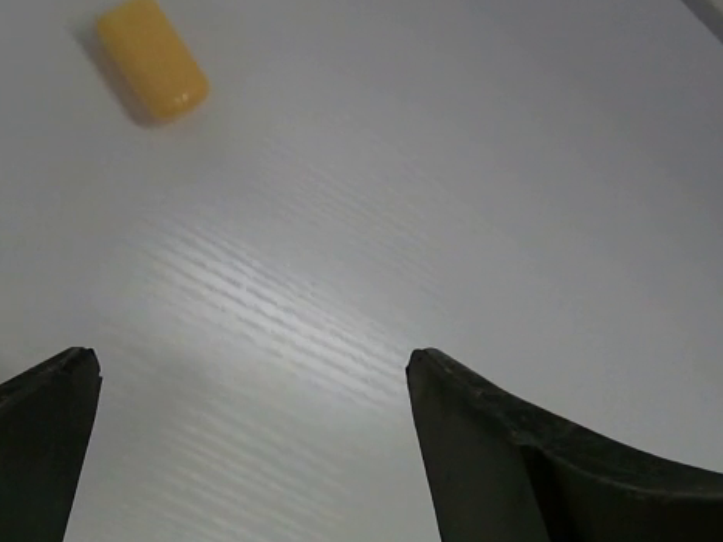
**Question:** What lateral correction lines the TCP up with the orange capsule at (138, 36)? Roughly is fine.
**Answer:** 39 millimetres left

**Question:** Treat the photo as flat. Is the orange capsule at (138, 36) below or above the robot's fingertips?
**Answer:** above

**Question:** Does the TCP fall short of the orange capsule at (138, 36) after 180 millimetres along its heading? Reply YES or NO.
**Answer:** NO

